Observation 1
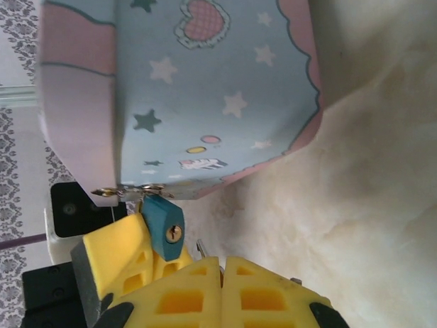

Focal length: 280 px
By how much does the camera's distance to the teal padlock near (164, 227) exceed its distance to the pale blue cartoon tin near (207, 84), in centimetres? My estimate is 4 cm.
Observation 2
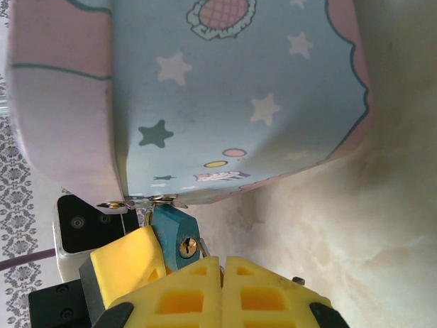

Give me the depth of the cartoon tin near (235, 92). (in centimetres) Its depth is about 6 cm.
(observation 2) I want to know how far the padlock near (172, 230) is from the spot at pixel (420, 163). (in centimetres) Around 9 cm, point to point.
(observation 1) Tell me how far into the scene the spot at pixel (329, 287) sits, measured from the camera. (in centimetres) It's roughly 13 cm from the lens.
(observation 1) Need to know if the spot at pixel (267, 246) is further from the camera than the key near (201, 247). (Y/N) N.
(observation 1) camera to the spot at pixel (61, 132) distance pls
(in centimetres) It's roughly 7 cm from the lens.
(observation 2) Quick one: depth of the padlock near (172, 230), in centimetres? Roughly 11 cm.
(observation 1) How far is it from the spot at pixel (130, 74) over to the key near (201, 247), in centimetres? I get 27 cm.
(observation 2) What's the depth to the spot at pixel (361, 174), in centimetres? Roughly 10 cm.
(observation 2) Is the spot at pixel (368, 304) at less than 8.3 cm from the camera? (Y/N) N.
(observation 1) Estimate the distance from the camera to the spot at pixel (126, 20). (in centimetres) Depth: 7 cm.
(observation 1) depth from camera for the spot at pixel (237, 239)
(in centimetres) I'd estimate 22 cm.
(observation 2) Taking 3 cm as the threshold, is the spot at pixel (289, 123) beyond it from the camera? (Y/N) Y.
